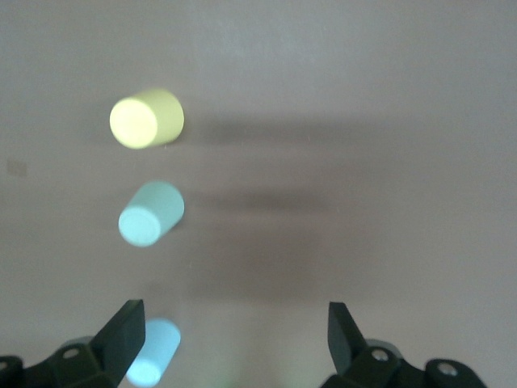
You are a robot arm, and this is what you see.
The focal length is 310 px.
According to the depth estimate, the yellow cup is 35.7 centimetres from the camera.
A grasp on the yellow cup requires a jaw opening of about 6.4 centimetres.
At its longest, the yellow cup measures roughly 9.8 centimetres.
